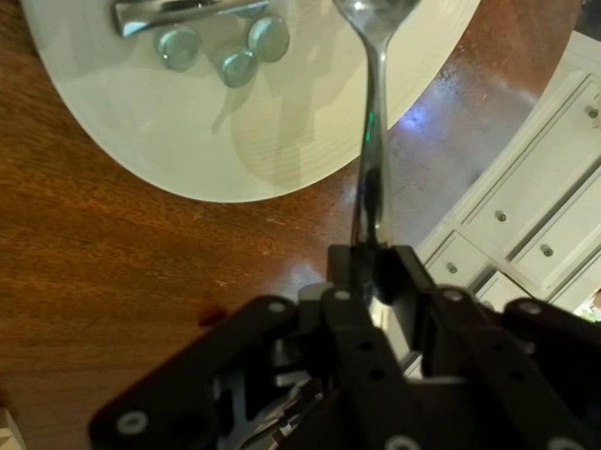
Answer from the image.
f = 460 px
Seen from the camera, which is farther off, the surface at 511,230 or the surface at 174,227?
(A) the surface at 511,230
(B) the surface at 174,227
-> A
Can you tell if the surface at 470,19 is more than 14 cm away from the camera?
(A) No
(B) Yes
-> B
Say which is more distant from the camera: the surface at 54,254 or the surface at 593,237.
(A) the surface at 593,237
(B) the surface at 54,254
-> A
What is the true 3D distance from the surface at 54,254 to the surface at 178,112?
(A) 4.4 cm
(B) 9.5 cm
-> B
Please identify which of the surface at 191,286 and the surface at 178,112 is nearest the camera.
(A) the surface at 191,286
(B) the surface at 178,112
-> B
